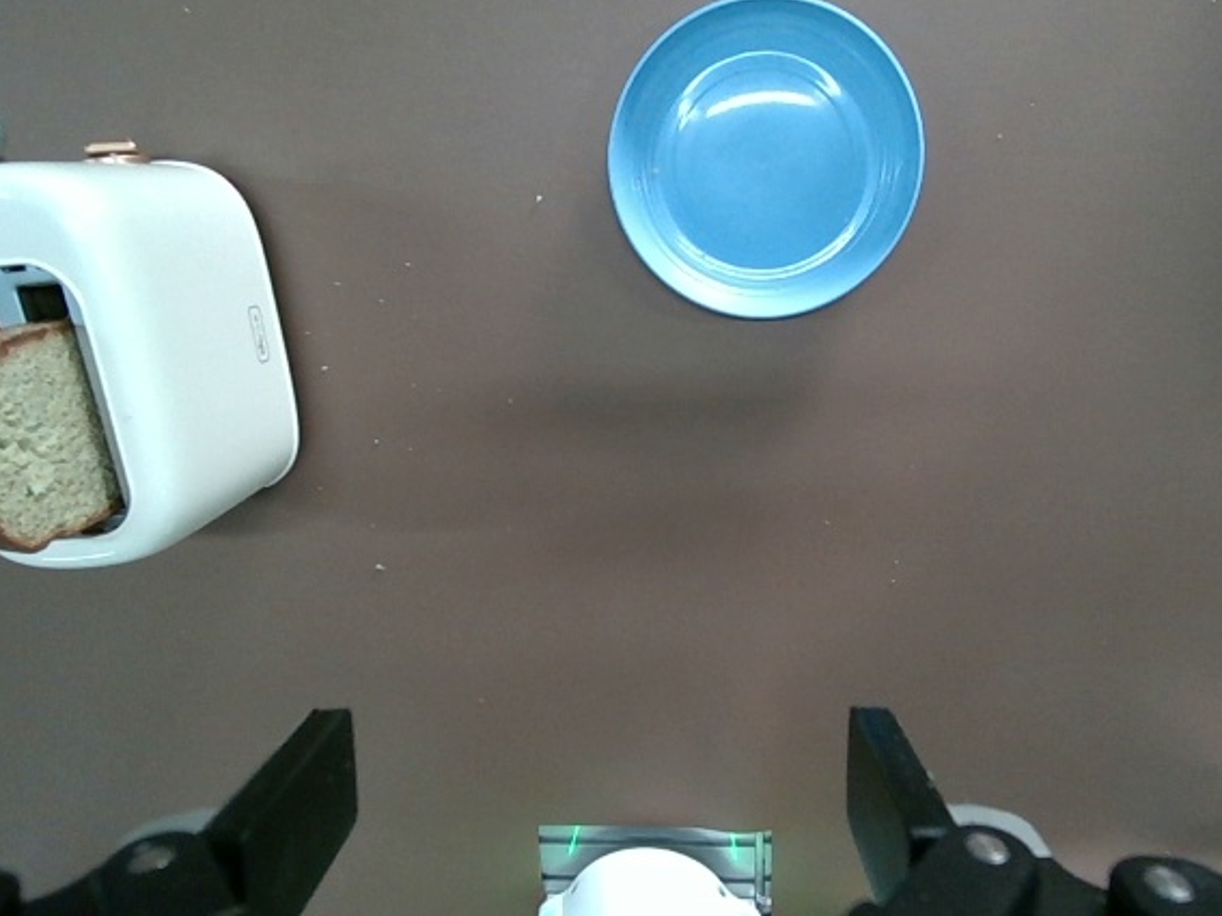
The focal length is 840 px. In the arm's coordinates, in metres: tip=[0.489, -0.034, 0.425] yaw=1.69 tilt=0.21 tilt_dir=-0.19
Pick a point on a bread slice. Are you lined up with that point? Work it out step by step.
Bread slice: pixel (39, 483)
Spot straight below the gripper: (683, 318)
Error right in the image ≈ -0.322 m
Error up in the image ≈ -0.047 m
Image right, in the arm's axes = (cos(yaw), sin(yaw)) = (cos(1.69), sin(1.69)) = (-0.119, 0.993)
Image up, in the arm's axes = (-sin(yaw), cos(yaw)) = (-0.993, -0.119)
Move = error right · image right + error up · image up = -0.322 · (-0.119, 0.993) + (-0.047) · (-0.993, -0.119) = (0.085, -0.314) m
Target = tip + move = (0.489, -0.034) + (0.085, -0.314) = (0.574, -0.348) m
Length of the move = √(0.085² + (-0.314)²) = 0.325 m
Lined up (within 0.02 m)? 0.325 ≥ 0.02, so no
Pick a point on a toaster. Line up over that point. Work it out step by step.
Toaster: pixel (130, 246)
Spot straight below the gripper: (683, 318)
Error right in the image ≈ -0.291 m
Error up in the image ≈ 0.066 m
Image right, in the arm's axes = (cos(yaw), sin(yaw)) = (cos(1.69), sin(1.69)) = (-0.119, 0.993)
Image up, in the arm's axes = (-sin(yaw), cos(yaw)) = (-0.993, -0.119)
Move = error right · image right + error up · image up = -0.291 · (-0.119, 0.993) + 0.066 · (-0.993, -0.119) = (-0.031, -0.297) m
Target = tip + move = (0.489, -0.034) + (-0.031, -0.297) = (0.458, -0.331) m
Length of the move = √((-0.031)² + (-0.297)²) = 0.299 m
Lined up before moving (within 0.02 m)? 0.299 ≥ 0.02, so no
